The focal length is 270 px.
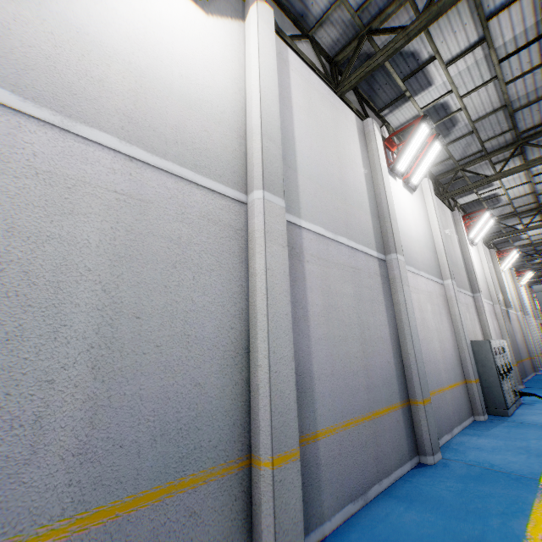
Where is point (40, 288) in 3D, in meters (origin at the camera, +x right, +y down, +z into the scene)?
(-1.68, 0.13, 1.98)

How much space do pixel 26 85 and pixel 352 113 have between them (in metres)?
6.81

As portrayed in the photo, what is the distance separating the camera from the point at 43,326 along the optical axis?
6.36 ft

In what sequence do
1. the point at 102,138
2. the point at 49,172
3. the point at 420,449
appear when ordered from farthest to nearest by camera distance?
1. the point at 420,449
2. the point at 102,138
3. the point at 49,172

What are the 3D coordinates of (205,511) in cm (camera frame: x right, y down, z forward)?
(-57, 211, 237)

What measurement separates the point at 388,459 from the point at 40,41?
675 cm

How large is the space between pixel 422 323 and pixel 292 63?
21.7 ft

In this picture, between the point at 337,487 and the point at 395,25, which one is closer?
the point at 337,487

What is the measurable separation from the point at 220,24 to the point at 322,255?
12.8 ft

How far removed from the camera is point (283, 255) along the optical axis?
3.52 m

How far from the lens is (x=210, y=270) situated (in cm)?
299

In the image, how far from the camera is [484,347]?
8.63 m

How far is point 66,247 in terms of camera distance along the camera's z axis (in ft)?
7.03

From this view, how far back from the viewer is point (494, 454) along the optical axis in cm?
534

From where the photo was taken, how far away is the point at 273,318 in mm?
3133

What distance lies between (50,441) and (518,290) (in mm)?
30210

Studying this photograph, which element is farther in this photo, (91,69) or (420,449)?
(420,449)

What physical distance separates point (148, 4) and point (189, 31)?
20.8 inches

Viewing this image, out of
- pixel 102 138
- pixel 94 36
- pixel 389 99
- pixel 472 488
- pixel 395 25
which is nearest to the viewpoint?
pixel 102 138

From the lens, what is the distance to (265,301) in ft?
10.3

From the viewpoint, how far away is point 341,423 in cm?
386

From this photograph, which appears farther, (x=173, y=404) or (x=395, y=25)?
(x=395, y=25)

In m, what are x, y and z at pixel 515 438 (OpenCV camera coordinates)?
(5.58, 3.82, 6.19)
